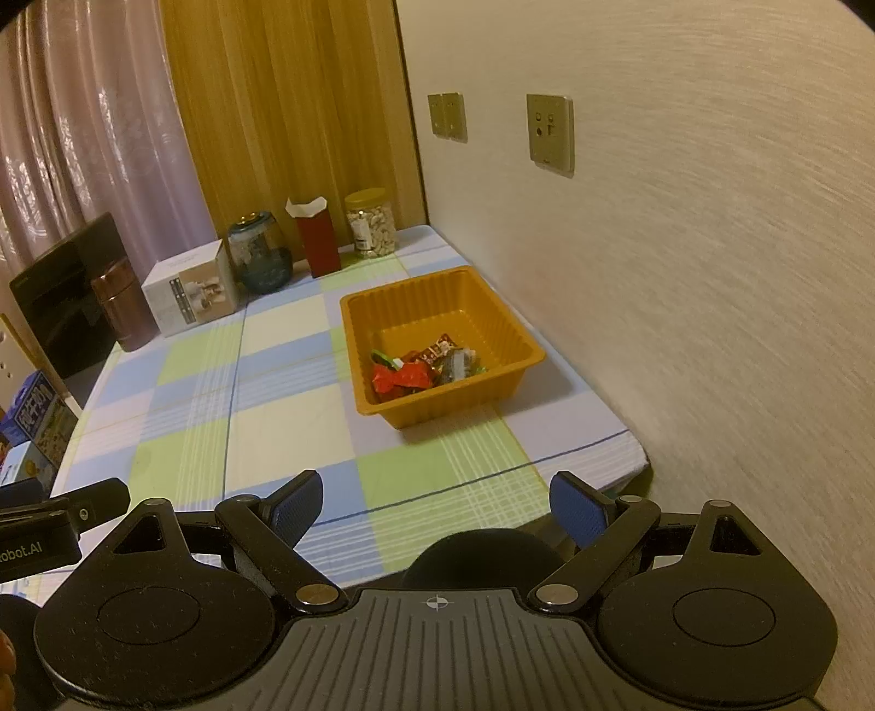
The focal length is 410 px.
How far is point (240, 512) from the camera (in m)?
0.083
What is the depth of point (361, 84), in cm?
73.2
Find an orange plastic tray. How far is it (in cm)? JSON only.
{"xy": [396, 319], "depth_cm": 64.8}
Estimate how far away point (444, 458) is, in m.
0.445
